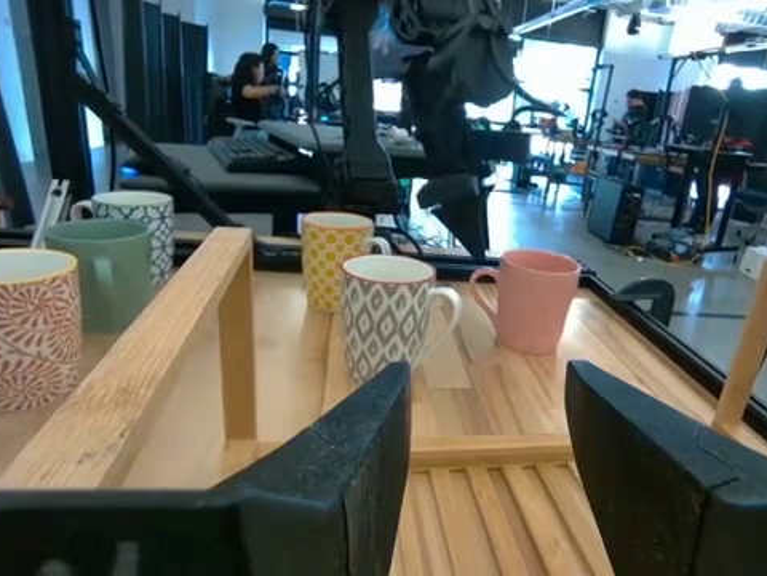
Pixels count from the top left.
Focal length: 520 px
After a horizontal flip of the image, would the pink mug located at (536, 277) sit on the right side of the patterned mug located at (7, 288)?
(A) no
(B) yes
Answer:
A
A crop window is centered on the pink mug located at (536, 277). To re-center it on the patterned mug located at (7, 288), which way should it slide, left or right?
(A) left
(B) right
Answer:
A
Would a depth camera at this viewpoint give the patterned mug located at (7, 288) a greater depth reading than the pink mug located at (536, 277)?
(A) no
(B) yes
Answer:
A
